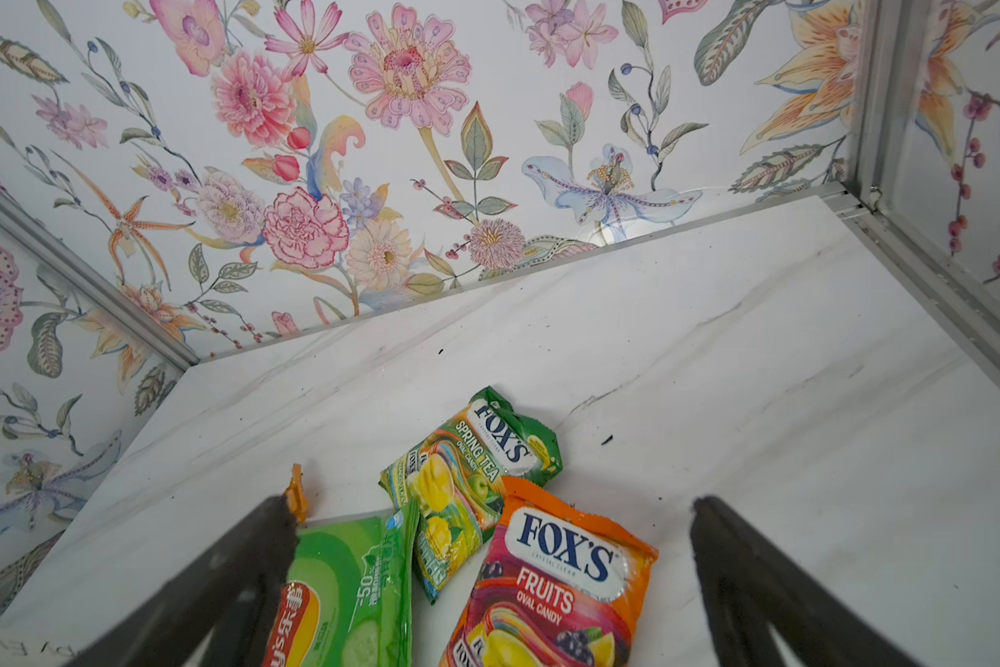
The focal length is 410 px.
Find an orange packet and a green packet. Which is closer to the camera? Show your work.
Orange packet: at (558, 595), depth ≈ 26.7 cm
Green packet: at (488, 445), depth ≈ 39.1 cm
Compare the depths: 26.7 < 39.1
Closer: orange packet
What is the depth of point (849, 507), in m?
0.28
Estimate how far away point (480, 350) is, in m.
0.53
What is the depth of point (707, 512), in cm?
9.1
